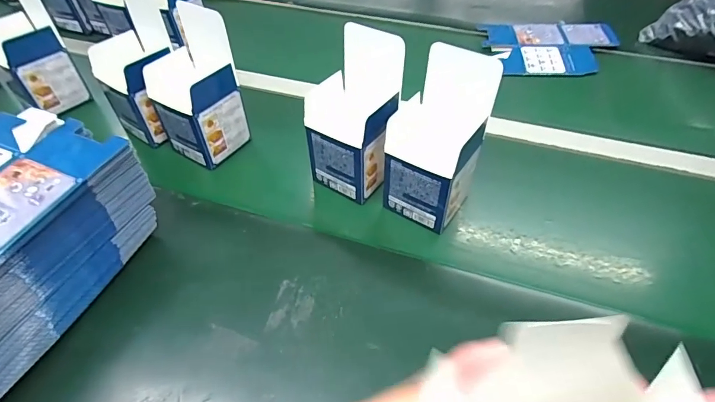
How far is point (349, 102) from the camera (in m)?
0.439
